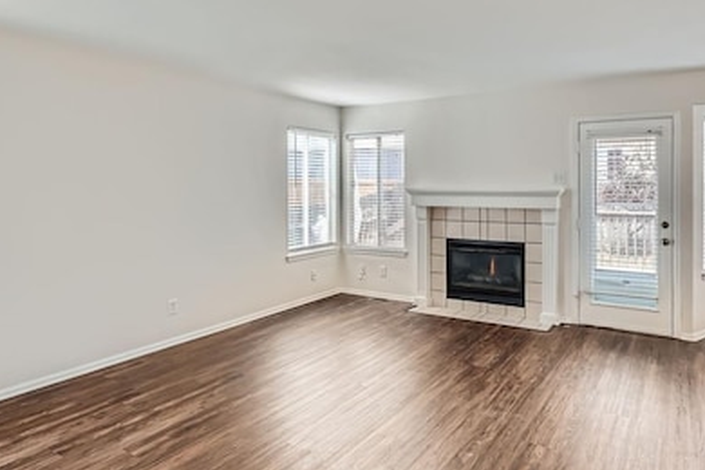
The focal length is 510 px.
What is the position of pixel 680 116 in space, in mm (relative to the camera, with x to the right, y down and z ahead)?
(2978, -1074, 4360)

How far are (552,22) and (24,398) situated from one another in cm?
422

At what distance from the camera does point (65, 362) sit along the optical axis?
4.02 m

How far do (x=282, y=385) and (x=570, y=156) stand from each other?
3.46 metres

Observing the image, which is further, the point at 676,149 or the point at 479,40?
the point at 676,149

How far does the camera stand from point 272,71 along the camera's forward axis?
14.9 feet

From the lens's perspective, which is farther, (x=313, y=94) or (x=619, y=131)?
(x=313, y=94)

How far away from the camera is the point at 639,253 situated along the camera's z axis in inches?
184

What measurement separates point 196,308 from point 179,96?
6.28 ft

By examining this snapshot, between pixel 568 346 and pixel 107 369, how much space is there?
375cm

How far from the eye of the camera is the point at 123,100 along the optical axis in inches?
166

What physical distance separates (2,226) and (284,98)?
296cm

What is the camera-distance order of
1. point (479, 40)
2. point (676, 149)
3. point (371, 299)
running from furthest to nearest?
point (371, 299), point (676, 149), point (479, 40)

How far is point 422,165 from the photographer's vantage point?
596 centimetres

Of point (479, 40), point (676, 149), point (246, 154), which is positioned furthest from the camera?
point (246, 154)

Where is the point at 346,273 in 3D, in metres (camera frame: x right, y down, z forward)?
(-0.06, 0.49, 6.71)

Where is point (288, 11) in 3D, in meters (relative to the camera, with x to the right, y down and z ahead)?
(-0.37, -1.32, 3.01)

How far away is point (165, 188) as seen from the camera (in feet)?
15.0

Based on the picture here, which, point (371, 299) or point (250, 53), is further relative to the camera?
point (371, 299)

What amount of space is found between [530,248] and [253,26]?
3493 millimetres

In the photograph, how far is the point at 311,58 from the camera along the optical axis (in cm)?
408

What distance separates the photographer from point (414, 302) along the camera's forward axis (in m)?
6.08

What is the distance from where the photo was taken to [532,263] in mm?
5235
